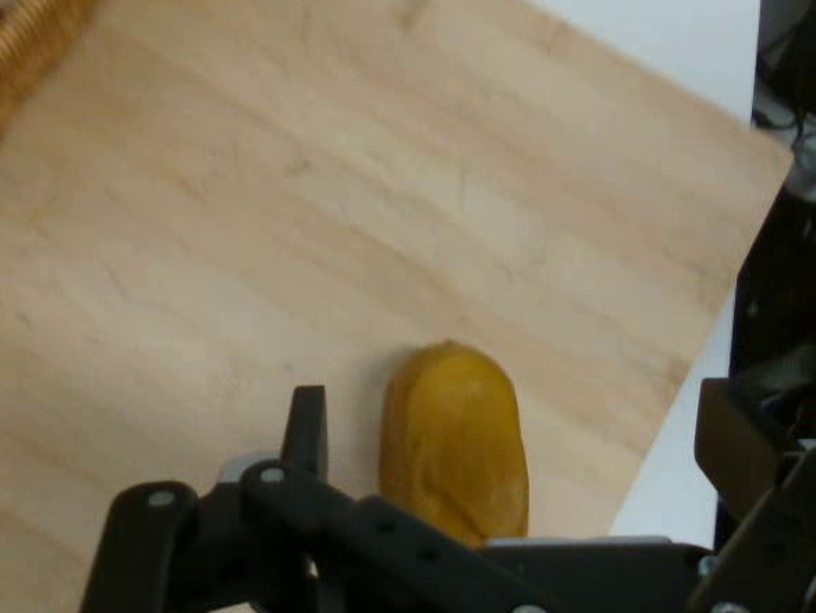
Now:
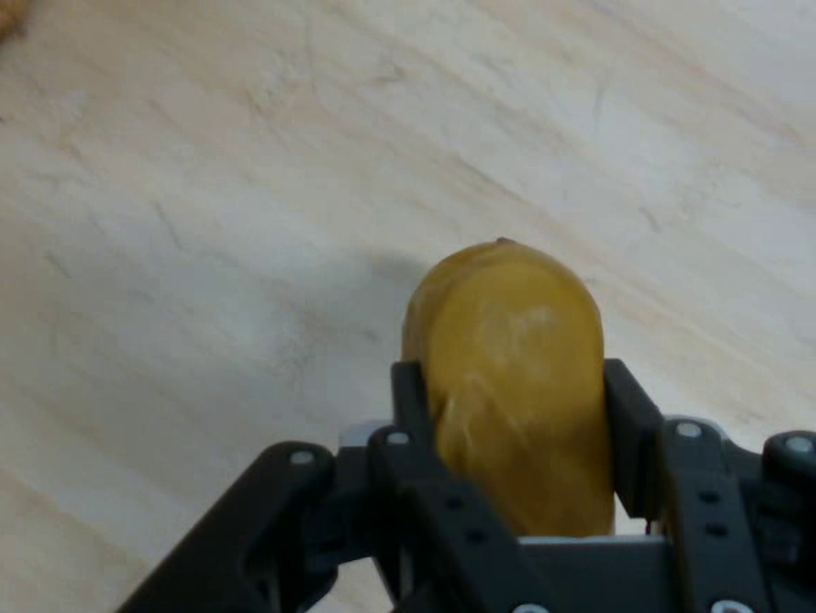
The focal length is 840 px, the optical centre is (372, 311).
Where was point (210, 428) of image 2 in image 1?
[154, 448]
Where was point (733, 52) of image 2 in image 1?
[562, 147]
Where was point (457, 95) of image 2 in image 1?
[352, 181]
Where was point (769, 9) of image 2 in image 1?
[587, 115]
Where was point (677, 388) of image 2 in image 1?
[534, 401]
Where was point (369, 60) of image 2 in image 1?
[282, 156]
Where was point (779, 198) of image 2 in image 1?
[603, 254]
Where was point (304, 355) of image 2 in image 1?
[232, 386]
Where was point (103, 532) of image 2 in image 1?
[61, 539]
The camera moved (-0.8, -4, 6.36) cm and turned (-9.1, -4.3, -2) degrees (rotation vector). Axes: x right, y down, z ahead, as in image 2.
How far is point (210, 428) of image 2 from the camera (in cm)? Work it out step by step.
Match in image 1: (154, 448)
Lens distortion: small
With the camera's turn undone = (154, 448) rotated by (9.1, 4.3, 2) degrees = (220, 306)
Parallax in y = 306 − 428 = -122 px
Pixels from centre = 306 − 311 = -5 px
Depth = (focal length × move down − pixels from centre × move ahead) ÷ parallax = (840 × (-4) − (-5) × 6.36) ÷ (-122) = (-3360 − (-31.8)) ÷ (-122) = -3328.2 ÷ (-122) = 27.3 cm
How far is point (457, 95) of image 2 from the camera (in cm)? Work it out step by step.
Match in image 1: (352, 181)
Lens distortion: small
With the camera's turn undone = (352, 181) rotated by (9.1, 4.3, 2) degrees = (423, 40)
Parallax in y = 40 − 95 = -55 px
Pixels from centre = 40 − 311 = -271 px
Depth = (focal length × move down − pixels from centre × move ahead) ÷ parallax = (840 × (-4) − (-271) × 6.36) ÷ (-55) = (-3360 − (-1723.56)) ÷ (-55) = -1636.44 ÷ (-55) = 29.8 cm
